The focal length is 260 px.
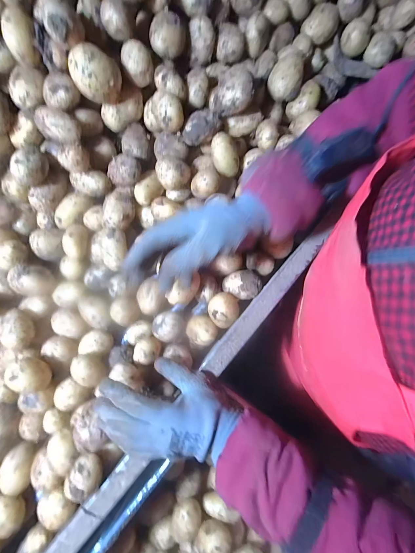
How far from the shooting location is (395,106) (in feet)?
0.85

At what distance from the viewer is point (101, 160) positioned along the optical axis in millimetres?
421

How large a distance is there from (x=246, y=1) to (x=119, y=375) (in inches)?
23.23

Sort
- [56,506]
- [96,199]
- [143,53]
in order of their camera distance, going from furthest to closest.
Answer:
1. [96,199]
2. [143,53]
3. [56,506]

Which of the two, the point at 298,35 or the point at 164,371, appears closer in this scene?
the point at 164,371

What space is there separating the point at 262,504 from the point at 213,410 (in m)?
0.10

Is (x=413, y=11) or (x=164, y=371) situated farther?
(x=413, y=11)

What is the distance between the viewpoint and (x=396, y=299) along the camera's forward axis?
154 millimetres

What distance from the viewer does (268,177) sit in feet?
0.91

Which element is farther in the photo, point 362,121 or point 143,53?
point 143,53

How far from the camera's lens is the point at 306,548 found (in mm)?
246

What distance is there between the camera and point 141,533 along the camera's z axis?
1.426 ft

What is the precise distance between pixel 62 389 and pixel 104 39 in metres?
0.50

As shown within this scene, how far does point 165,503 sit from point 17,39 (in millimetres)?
725

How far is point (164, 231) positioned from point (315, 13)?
495 millimetres

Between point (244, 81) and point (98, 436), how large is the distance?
51.5cm

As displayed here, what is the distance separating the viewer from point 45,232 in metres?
0.40

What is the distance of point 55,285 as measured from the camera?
395 mm

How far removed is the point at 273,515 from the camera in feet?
0.81

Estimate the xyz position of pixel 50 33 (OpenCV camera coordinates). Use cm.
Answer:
(-19.2, -29.8, 31.7)

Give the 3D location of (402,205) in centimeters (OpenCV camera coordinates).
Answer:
(12.5, -4.5, 16.5)

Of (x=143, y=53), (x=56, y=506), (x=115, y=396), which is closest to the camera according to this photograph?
(x=115, y=396)

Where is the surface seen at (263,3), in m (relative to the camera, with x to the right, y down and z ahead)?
(0.090, -0.441, 0.416)
